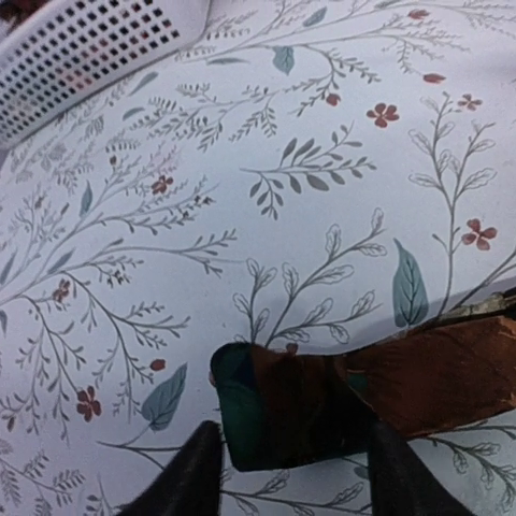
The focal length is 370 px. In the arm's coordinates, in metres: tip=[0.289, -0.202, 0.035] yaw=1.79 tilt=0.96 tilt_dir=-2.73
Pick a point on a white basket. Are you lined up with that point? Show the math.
White basket: pixel (77, 45)
Where the gripper would land if it went straight down: (310, 437)
Error right in the image: about -0.170 m
Error up in the image: about 0.251 m
Image right, in the arm's axes = (cos(yaw), sin(yaw)) = (cos(1.79), sin(1.79)) = (-0.217, 0.976)
Image up, in the arm's axes = (-sin(yaw), cos(yaw)) = (-0.976, -0.217)
Move = error right * image right + error up * image up = -0.170 * (-0.217, 0.976) + 0.251 * (-0.976, -0.217) = (-0.208, -0.220) m
New position = tip + move = (0.289, -0.202) + (-0.208, -0.220) = (0.081, -0.422) m
Distance to move = sqrt((-0.208)^2 + (-0.220)^2) = 0.303 m
Lined up (within 0.02 m)? 0.303 >= 0.02, so no
